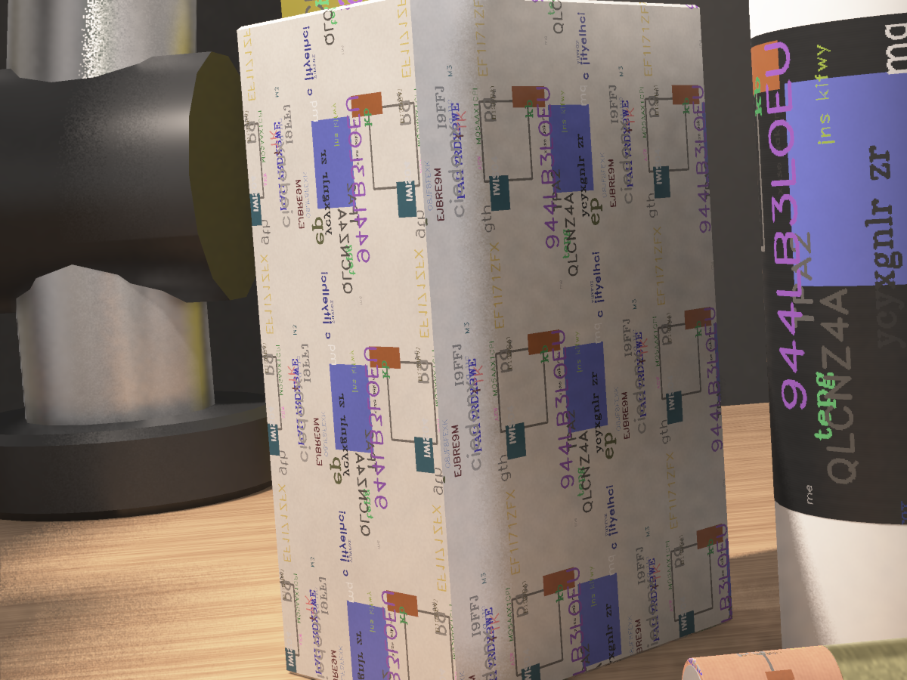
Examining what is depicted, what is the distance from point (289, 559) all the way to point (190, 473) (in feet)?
0.838

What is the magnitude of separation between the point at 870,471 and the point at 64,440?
1.242ft

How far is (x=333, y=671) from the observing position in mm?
407

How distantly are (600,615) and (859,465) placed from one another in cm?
7.8

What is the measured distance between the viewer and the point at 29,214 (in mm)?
664

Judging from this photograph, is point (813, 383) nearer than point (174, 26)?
Yes

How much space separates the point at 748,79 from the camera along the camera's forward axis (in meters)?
1.132

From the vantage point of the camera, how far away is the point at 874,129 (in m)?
0.356

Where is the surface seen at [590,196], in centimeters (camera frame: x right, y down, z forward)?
(3.3, -3.5, 40.1)

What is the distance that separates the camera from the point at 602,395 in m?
0.405

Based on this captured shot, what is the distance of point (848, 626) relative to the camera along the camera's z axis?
0.372m

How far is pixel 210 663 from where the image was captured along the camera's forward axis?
0.436 m

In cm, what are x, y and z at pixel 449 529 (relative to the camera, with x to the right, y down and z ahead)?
(-0.1, 4.2, 37.2)

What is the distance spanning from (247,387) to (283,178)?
72.7 centimetres

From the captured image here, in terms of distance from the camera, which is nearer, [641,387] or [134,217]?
[641,387]

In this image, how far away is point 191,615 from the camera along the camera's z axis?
490 mm

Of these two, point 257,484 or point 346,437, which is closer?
point 346,437
